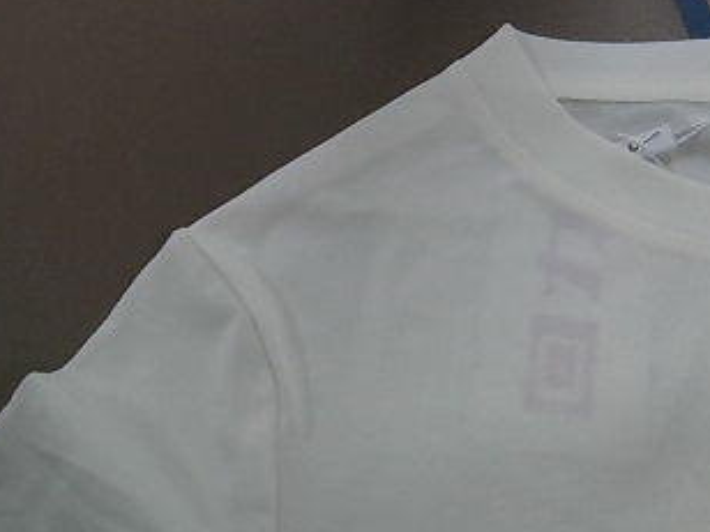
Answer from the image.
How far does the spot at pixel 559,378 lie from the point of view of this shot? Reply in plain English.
Estimated at 31.7 cm.

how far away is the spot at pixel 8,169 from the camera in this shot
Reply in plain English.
It's 36.8 cm away.

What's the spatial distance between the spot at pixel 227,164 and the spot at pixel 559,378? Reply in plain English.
Roughly 13.1 cm in a straight line.

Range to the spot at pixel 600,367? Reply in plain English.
I'd say 31.8 cm.

